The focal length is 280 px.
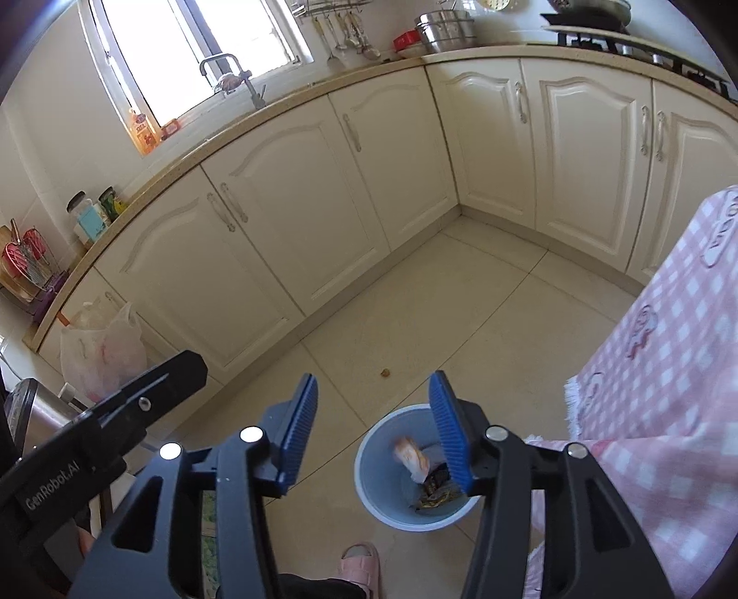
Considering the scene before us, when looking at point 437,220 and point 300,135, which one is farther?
point 437,220

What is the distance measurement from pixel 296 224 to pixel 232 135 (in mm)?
356

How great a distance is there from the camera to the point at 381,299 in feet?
3.679

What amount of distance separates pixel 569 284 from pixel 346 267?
85.2 cm

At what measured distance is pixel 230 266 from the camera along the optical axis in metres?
0.797

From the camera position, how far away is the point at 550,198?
811mm

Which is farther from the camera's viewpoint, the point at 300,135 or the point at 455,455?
the point at 300,135

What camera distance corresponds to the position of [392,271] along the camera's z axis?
1206mm

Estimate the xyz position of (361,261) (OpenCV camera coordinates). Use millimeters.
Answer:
(-42, -182, 1091)

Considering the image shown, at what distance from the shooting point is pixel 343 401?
88.1 cm

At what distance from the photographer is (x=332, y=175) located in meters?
0.845

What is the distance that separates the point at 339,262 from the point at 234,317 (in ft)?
1.403

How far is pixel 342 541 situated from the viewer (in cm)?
57.5

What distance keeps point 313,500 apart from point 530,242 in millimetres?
1247

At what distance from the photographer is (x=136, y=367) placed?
0.626 metres

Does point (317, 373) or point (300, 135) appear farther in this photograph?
point (317, 373)

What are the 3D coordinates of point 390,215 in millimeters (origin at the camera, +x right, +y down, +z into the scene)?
(72, -362, 1065)
